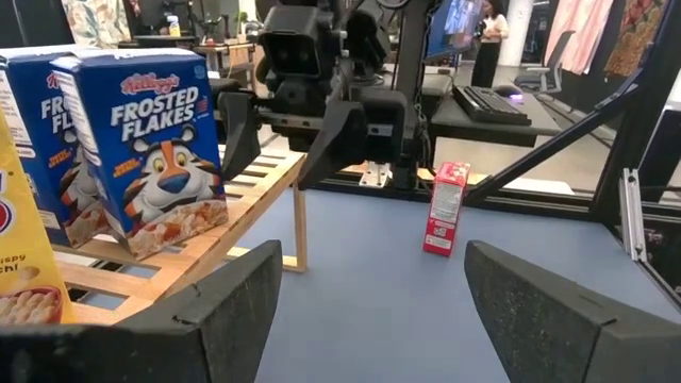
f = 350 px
Report fingertip-to-yellow box near [34, 294] range.
A: 3.3 cm
B: 7.1 cm
C: 15.2 cm
C: 15.2 cm
Can you confirm the blue box near [32, 99] lies to the right of the end effector?
A: No
B: Yes
A: No
What's the distance to the blue box near [32, 99] from the camera position?
A: 40.8 cm
B: 86.1 cm
C: 19.4 cm
D: 9.2 cm
C: 19.4 cm
